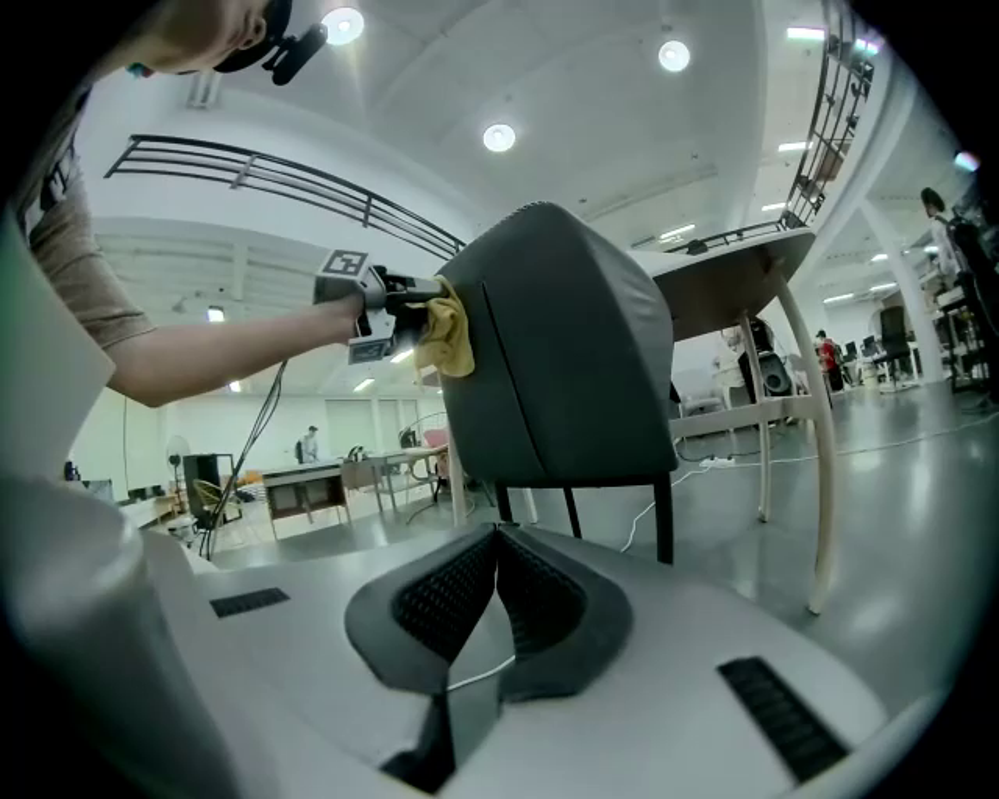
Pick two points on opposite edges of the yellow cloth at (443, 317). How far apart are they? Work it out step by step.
Real span ≈ 16.4 cm
Endpoints: (442, 278), (445, 375)
Span in the image = sqrt((445 - 442)^2 + (375 - 278)^2) = 97 px
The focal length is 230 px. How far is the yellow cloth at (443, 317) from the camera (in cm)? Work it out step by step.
Depth = focal length * real span / span in the image = 230 * 16.4 / 97 = 38.9 cm
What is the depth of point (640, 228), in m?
5.796
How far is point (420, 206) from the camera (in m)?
3.099
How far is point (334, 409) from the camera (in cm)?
592.7
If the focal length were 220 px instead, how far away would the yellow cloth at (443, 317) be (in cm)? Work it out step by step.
Depth = focal length * real span / span in the image = 220 * 16.4 / 97 = 37.2 cm
